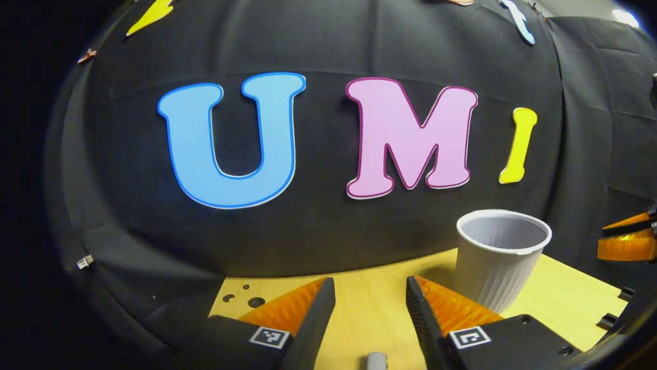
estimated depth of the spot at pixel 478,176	19.9 inches
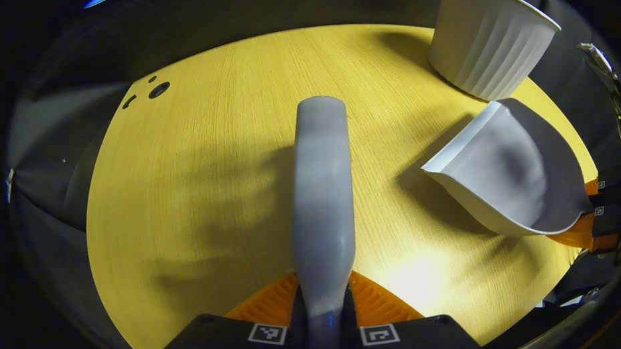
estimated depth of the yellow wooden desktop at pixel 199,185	8.9 inches
